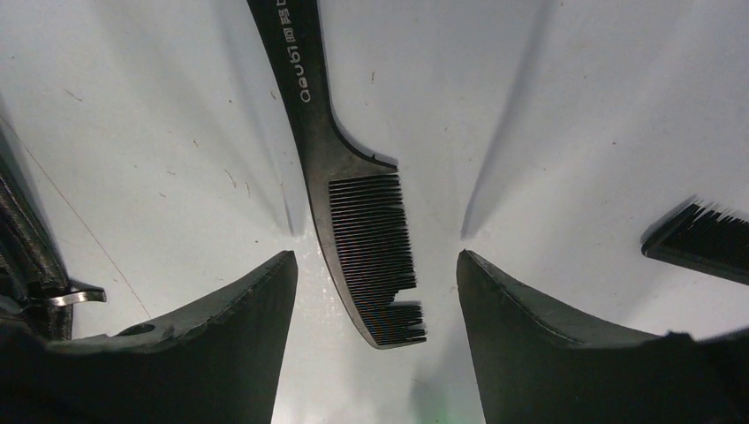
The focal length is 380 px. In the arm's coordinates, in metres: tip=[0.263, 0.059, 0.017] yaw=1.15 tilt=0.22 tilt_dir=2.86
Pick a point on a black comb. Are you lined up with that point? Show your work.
Black comb: pixel (700, 240)
Spot straight below the gripper: (377, 241)
Offset right in the image ≈ 0.128 m
Offset up in the image ≈ 0.006 m
Image right, in the arm's axes = (cos(yaw), sin(yaw)) = (cos(1.15), sin(1.15)) = (0.408, 0.913)
Image up, in the arm's axes = (-sin(yaw), cos(yaw)) = (-0.913, 0.408)
Move = offset right * image right + offset up * image up = 0.128 * (0.408, 0.913) + 0.006 * (-0.913, 0.408) = (0.047, 0.119) m
Target = tip + move = (0.263, 0.059) + (0.047, 0.119) = (0.310, 0.178) m
Length of the move = sqrt(0.047^2 + 0.119^2) = 0.128 m
Lined up (within 0.02 m)? 0.128 >= 0.02, so no
